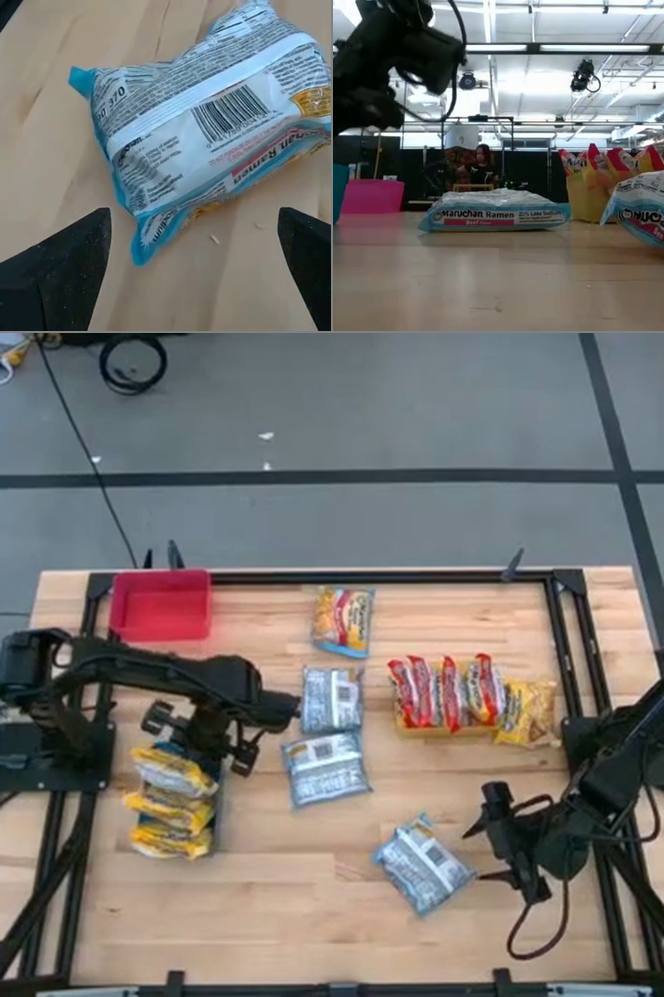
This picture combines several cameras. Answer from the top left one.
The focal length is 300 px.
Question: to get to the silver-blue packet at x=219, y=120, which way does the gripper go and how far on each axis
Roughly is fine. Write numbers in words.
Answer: One centimetre to the right, three centimetres up and four centimetres forward.

